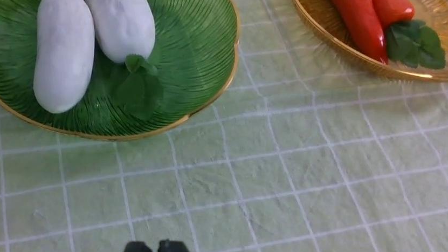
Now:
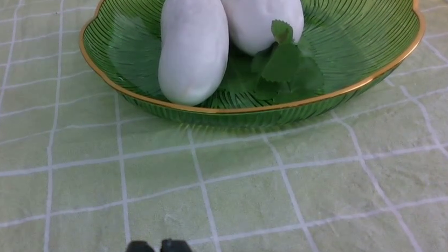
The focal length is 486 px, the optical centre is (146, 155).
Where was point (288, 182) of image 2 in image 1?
[124, 186]
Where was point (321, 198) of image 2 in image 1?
[144, 200]
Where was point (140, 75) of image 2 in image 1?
[18, 64]
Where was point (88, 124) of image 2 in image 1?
out of view
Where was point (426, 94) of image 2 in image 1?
[230, 115]
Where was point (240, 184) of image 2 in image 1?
[91, 186]
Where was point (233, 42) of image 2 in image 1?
[99, 49]
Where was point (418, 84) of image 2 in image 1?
[227, 104]
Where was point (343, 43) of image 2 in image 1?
[184, 53]
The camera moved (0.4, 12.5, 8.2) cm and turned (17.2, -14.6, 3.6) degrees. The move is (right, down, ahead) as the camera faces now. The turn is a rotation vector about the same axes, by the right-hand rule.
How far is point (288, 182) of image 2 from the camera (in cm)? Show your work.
Match in image 1: (124, 186)
Lens distortion: small
With the camera's turn undone = (124, 186) rotated by (-17.2, 14.6, -3.6) degrees = (260, 341)
Parallax in y = 341 − 182 = 159 px
Pixels from centre = 341 − 155 = 186 px
Depth = (focal length × move down − pixels from centre × move ahead) / parallax = (486 × 12.5 − 186 × 8.2) / 159 = (6075 − 1525.2) / 159 = 4549.8 / 159 = 28.6 cm
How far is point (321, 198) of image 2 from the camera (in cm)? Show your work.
Match in image 1: (144, 200)
Lens distortion: small
With the camera's turn undone = (144, 200) rotated by (-17.2, 14.6, -3.6) degrees = (285, 357)
Parallax in y = 357 − 198 = 159 px
Pixels from centre = 357 − 155 = 202 px
Depth = (focal length × move down − pixels from centre × move ahead) / parallax = (486 × 12.5 − 202 × 8.2) / 159 = (6075 − 1656.4) / 159 = 4418.6 / 159 = 27.8 cm
